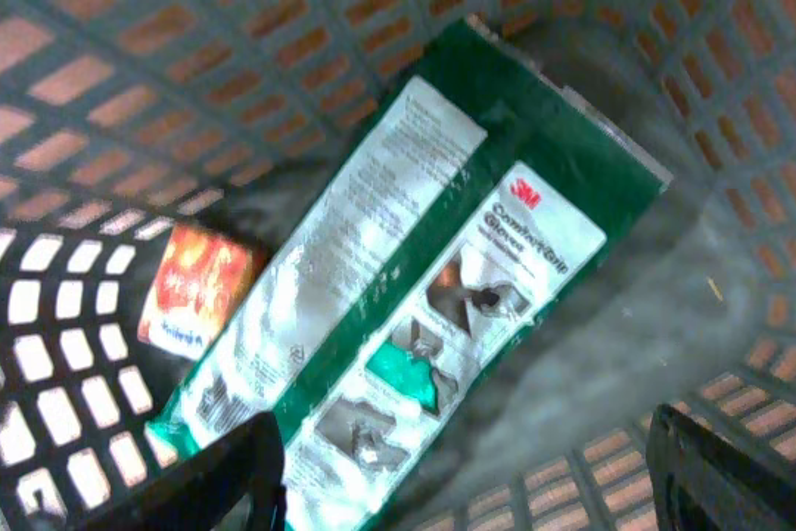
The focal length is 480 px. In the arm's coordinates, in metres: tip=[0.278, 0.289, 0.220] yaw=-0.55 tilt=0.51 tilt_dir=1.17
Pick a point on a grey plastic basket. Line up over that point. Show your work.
Grey plastic basket: at (759, 294)
Where the gripper would land: (491, 346)
Error right in the image ≈ 0.146 m
Error up in the image ≈ 0.027 m
Image right, in the arm's axes = (cos(yaw), sin(yaw)) = (cos(-0.55), sin(-0.55)) = (0.853, -0.523)
Image up, in the arm's axes = (-sin(yaw), cos(yaw)) = (0.523, 0.853)
Move = error right × image right + error up × image up = 0.146 × (0.853, -0.523) + 0.027 × (0.523, 0.853) = (0.139, -0.053) m
Target = tip + move = (0.278, 0.289) + (0.139, -0.053) = (0.417, 0.236) m
Distance to move = √(0.139² + (-0.053)²) = 0.149 m
Lined up before the move (within 0.02 m)? 0.149 ≥ 0.02, so no
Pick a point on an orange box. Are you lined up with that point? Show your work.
Orange box: at (210, 267)
Where the gripper would land: (491, 346)
Error right in the image ≈ -0.162 m
Error up in the image ≈ 0.040 m
Image right, in the arm's axes = (cos(yaw), sin(yaw)) = (cos(-0.55), sin(-0.55)) = (0.853, -0.523)
Image up, in the arm's axes = (-sin(yaw), cos(yaw)) = (0.523, 0.853)
Move = error right × image right + error up × image up = -0.162 × (0.853, -0.523) + 0.040 × (0.523, 0.853) = (-0.117, 0.119) m
Target = tip + move = (0.278, 0.289) + (-0.117, 0.119) = (0.161, 0.408) m
Distance to move = √((-0.117)² + 0.119²) = 0.167 m
Lined up (within 0.02 m)? 0.167 ≥ 0.02, so no
